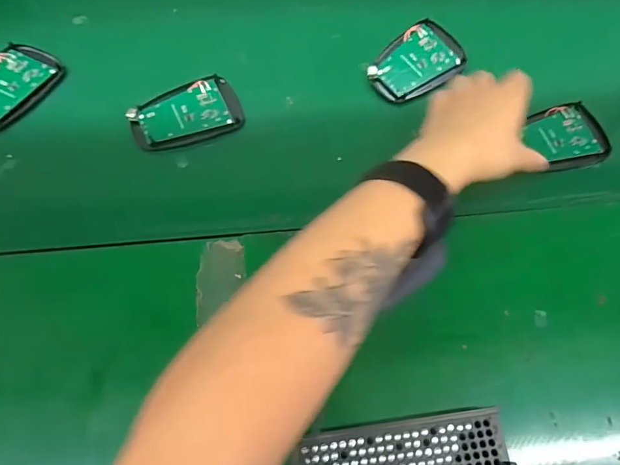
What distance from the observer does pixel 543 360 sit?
0.282 m

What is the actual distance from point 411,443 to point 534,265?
170 millimetres

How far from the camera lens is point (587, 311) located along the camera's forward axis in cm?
30.1

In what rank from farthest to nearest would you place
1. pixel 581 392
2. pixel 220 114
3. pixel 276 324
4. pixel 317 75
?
pixel 317 75
pixel 220 114
pixel 581 392
pixel 276 324

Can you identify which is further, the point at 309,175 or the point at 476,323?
the point at 309,175

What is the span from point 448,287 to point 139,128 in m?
0.305

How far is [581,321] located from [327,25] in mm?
366

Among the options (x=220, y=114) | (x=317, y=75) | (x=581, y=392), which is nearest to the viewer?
(x=581, y=392)

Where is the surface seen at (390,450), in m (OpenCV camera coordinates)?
(0.052, 0.140, 0.246)

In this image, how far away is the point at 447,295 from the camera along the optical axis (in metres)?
0.302

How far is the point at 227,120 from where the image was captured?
1.284 feet

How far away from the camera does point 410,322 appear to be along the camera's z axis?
0.298 metres

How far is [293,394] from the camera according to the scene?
156 mm

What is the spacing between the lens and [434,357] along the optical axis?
292 millimetres

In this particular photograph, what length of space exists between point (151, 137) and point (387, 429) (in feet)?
1.030

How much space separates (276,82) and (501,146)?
24.0cm

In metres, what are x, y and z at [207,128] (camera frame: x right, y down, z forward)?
(-0.091, -0.092, 0.389)

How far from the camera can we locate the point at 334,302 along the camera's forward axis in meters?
0.167

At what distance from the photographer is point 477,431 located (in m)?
0.250

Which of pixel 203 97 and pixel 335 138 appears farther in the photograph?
pixel 335 138

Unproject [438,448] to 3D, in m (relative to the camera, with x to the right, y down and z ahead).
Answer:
(0.083, 0.139, 0.246)

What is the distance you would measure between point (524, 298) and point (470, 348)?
0.194ft

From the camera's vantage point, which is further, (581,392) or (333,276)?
(581,392)
